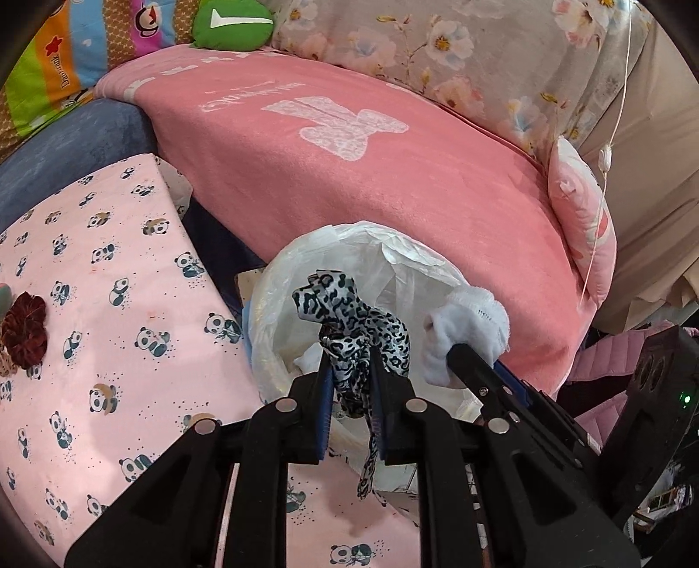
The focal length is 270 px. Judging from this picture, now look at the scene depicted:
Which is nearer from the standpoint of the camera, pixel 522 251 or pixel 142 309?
pixel 142 309

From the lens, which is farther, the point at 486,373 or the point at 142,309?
the point at 142,309

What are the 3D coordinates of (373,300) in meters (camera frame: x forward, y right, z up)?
(0.394, 0.034, -0.024)

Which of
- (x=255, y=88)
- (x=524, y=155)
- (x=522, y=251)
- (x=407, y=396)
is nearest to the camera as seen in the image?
(x=407, y=396)

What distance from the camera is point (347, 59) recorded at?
745 mm

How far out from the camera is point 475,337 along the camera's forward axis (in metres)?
0.151

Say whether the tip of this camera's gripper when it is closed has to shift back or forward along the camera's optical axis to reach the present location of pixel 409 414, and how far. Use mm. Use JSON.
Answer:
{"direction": "back", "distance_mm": 56}

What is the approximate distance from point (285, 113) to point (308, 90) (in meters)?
0.198

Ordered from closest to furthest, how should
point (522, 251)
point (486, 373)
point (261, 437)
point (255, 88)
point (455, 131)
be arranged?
point (261, 437) < point (486, 373) < point (522, 251) < point (255, 88) < point (455, 131)

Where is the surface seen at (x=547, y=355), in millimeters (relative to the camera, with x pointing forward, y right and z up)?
(332, 311, -113)

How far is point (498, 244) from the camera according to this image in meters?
0.363

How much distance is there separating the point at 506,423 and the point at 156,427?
232 mm

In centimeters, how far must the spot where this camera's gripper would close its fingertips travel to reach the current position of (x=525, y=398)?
12.2

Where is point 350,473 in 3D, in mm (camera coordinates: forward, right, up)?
(181, 0, -155)

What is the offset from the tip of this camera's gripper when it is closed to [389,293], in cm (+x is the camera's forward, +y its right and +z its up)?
(24.3, 5.4, 2.2)

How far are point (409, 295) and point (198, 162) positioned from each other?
458 mm

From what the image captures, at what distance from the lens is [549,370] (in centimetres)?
32.9

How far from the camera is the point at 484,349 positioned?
149 mm

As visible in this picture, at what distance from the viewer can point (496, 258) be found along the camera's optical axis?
34.5cm

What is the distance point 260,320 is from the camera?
0.210m

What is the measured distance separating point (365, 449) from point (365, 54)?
1079 mm

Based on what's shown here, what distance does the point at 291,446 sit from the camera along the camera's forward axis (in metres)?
0.065

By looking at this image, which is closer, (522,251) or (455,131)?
(522,251)

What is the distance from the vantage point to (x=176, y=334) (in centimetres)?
20.0

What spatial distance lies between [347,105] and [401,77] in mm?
449

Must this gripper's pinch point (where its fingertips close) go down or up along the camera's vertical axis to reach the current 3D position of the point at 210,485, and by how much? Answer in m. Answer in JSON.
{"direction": "down", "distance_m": 0.017}

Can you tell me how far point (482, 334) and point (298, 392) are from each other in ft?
0.381
